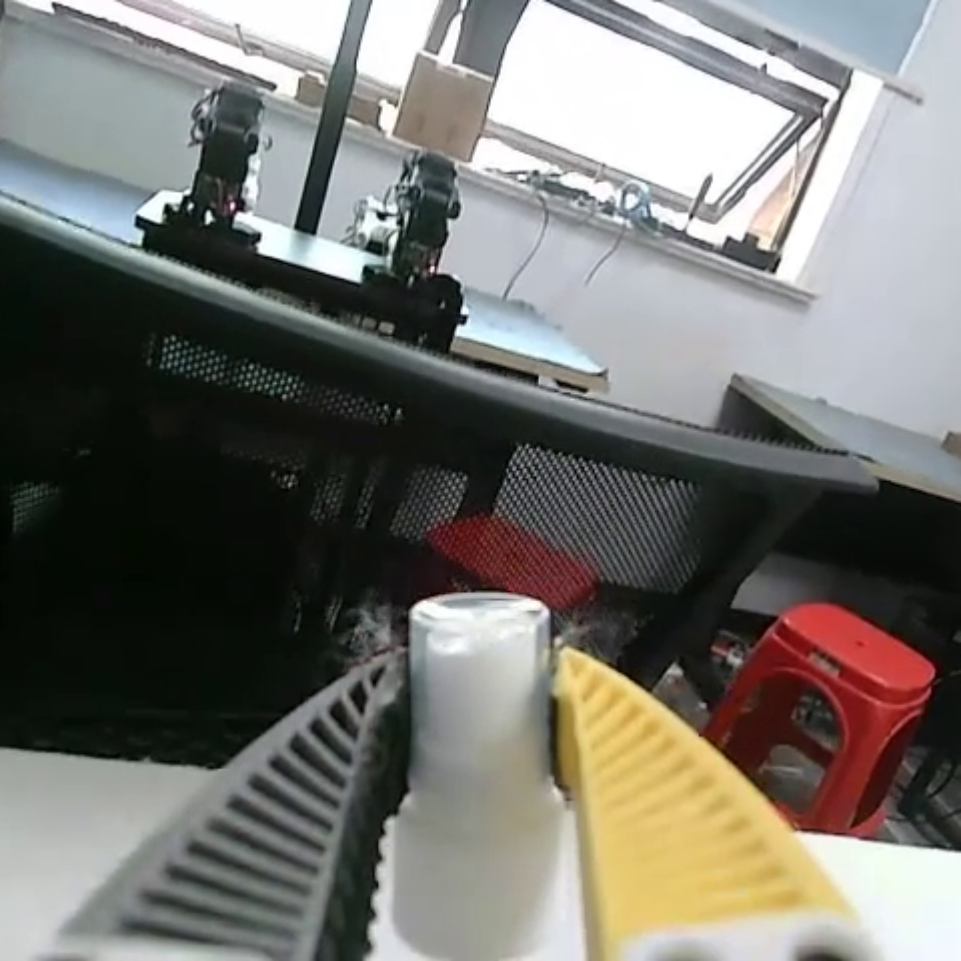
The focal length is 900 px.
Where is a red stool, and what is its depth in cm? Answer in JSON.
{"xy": [819, 649], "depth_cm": 163.3}
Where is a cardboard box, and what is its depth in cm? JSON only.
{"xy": [441, 115], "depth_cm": 195.7}
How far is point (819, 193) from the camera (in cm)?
231.8
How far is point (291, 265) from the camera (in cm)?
103.0
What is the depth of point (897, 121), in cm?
225.2
